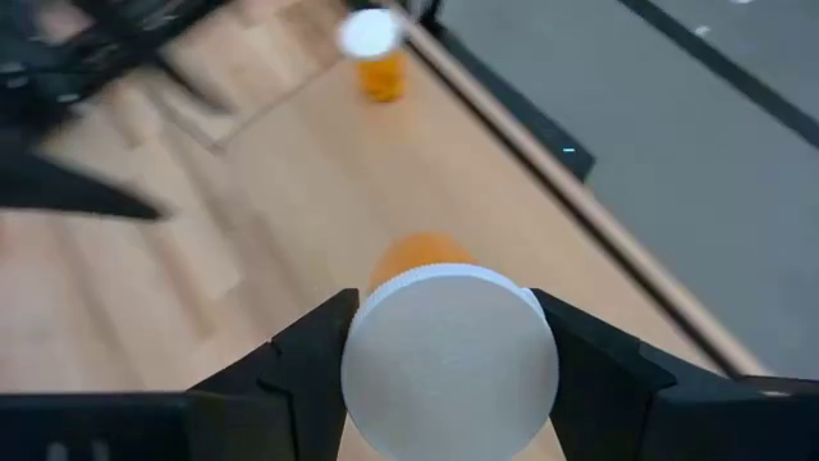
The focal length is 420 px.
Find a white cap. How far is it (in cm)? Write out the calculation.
Location: (448, 365)
Edges: (344, 346), (556, 346)
Apparent size = 556 - 344 = 212 px
Physical size ≈ 4.3 cm
Distance from the camera = focal length × physical size / apparent size = 420 × 4.3 / 212 = 8.5 cm
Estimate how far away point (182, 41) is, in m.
0.488
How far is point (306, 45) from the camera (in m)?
0.461
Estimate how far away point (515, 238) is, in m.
0.323
